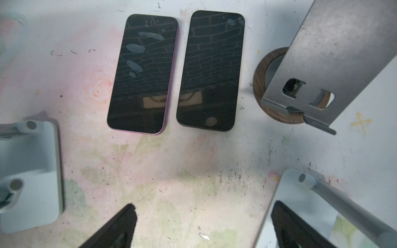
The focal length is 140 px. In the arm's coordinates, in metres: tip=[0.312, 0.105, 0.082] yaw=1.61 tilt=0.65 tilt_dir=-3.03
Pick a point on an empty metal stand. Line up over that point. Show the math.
Empty metal stand: pixel (322, 54)
Where the gripper would land: (203, 186)
Error right in the image: about 0.097 m
Error up in the image: about 0.108 m
Image right, in the arm's axes = (cos(yaw), sin(yaw)) = (cos(1.61), sin(1.61)) = (-0.039, 0.999)
Image up, in the arm's axes = (-sin(yaw), cos(yaw)) = (-0.999, -0.039)
Move = error right * image right + error up * image up = 0.097 * (-0.039, 0.999) + 0.108 * (-0.999, -0.039) = (-0.112, 0.093) m
New position = tip + move = (0.312, 0.105) + (-0.112, 0.093) = (0.200, 0.198) m
Length of the move = sqrt((-0.112)^2 + 0.093^2) = 0.146 m
Lined up to begin with (within 0.02 m)? 0.146 >= 0.02, so no
